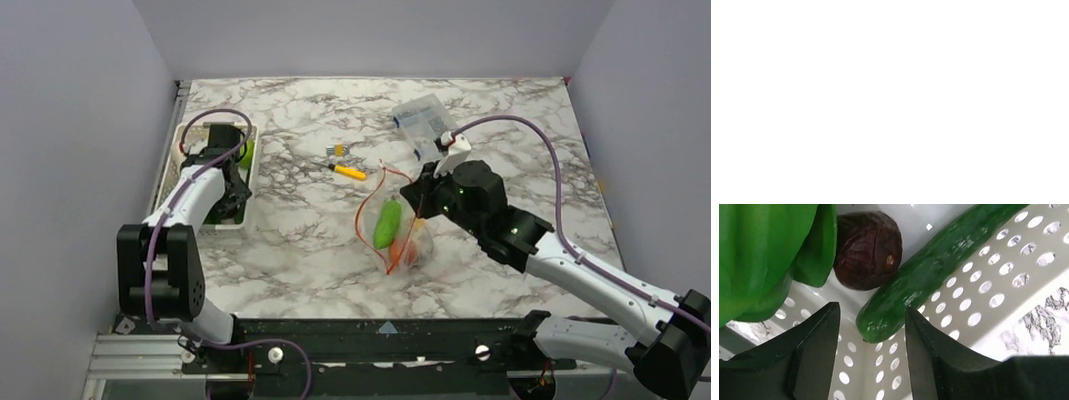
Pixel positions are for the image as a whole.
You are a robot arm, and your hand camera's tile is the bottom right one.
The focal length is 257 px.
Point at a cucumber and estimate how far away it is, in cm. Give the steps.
Pixel: (964, 245)
Edges: (950, 222), (975, 251)
Apparent size = √((975 − 950)² + (251 − 222)²) = 38 px
Real size ≈ 2.5 cm
Depth = focal length × real size / apparent size = 257 × 2.5 / 38 = 16.9 cm
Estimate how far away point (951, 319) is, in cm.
15.0
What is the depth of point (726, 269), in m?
0.11
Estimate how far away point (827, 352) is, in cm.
12.0
